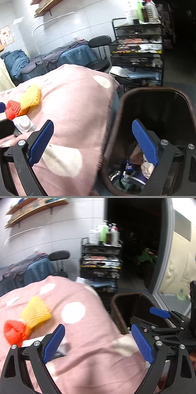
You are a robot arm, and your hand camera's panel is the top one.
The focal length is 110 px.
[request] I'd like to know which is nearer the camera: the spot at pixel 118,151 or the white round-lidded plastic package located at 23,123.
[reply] the white round-lidded plastic package located at 23,123
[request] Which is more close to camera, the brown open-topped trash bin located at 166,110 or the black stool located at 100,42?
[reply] the brown open-topped trash bin
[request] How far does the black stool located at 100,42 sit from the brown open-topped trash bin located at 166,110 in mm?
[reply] ~1105mm
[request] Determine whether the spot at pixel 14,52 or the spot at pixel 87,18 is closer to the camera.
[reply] the spot at pixel 87,18
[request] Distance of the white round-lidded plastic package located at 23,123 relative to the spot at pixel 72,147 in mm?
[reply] ~130mm
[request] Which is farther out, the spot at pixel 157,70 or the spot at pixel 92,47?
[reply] the spot at pixel 92,47
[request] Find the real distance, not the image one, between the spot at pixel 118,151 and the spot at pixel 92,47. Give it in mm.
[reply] ~1245mm
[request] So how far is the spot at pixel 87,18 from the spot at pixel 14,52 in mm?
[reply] ~2037mm
